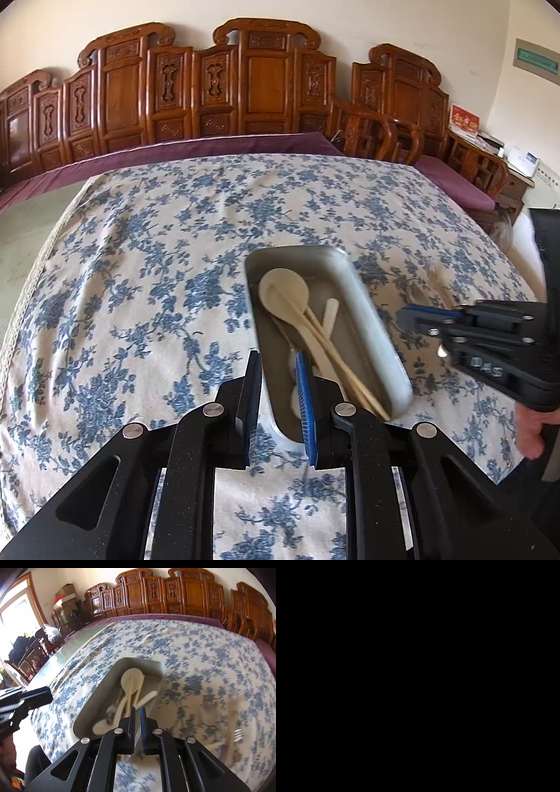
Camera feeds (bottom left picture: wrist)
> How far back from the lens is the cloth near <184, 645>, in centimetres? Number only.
33.6
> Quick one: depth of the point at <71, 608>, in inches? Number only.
49.2
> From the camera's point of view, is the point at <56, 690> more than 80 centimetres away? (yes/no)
No
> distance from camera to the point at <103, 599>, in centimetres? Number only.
116.6
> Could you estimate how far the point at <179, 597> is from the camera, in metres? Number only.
0.797
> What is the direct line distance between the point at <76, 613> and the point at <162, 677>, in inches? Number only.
75.1
